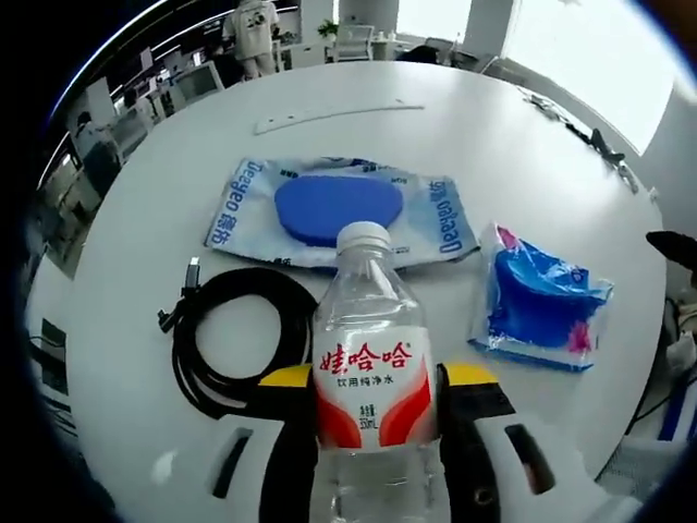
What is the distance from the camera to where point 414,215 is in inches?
7.28

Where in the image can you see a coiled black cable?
(234,338)

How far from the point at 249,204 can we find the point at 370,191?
10.8 centimetres

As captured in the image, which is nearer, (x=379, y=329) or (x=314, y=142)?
(x=379, y=329)

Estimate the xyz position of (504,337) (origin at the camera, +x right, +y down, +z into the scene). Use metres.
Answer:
(0.091, 0.047, 0.134)

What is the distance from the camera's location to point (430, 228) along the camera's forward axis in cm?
17.5

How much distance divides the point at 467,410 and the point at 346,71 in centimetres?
78.1

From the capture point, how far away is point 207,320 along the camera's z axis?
0.442 feet

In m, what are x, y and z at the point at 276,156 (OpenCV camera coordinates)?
(-0.115, -0.135, 0.237)

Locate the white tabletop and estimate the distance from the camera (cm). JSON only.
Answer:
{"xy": [524, 163], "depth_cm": 26.7}

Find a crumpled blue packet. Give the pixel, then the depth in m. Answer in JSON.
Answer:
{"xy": [541, 311], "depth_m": 0.134}

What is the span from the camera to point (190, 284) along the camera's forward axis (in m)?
0.130

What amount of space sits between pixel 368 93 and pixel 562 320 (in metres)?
0.485

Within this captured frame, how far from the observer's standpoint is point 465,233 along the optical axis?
15.4 centimetres

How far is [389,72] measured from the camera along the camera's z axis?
0.504 meters

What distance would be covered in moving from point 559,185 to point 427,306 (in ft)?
1.039

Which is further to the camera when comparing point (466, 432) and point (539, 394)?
point (539, 394)

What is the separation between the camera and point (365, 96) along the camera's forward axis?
35.4 centimetres

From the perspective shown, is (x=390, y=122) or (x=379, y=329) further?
(x=390, y=122)

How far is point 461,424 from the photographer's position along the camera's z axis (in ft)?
0.189
